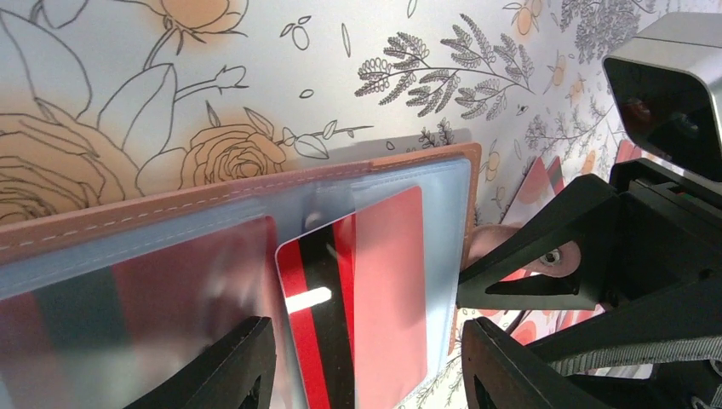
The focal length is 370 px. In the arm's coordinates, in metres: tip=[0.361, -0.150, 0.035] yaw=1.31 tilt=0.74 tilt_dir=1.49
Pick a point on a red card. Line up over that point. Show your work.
Red card: at (352, 264)
Where the gripper would land: (332, 309)
Offset right in the picture ~ 0.008 m
Offset up in the picture ~ 0.012 m
Picture right, in the arm's axes = (cos(yaw), sin(yaw)) = (cos(1.31), sin(1.31)) = (0.258, 0.966)
Picture up, in the arm's axes = (-sin(yaw), cos(yaw)) = (-0.966, 0.258)
Move = offset right * picture right + offset up * picture up = 0.008 * (0.258, 0.966) + 0.012 * (-0.966, 0.258) = (-0.010, 0.011) m
Goal = tip + move = (0.361, -0.150) + (-0.010, 0.011) = (0.351, -0.139) m
Length of the move = sqrt((-0.010)**2 + 0.011**2) = 0.015 m
Lined up before the move (within 0.02 m)? 0.015 < 0.02, so yes
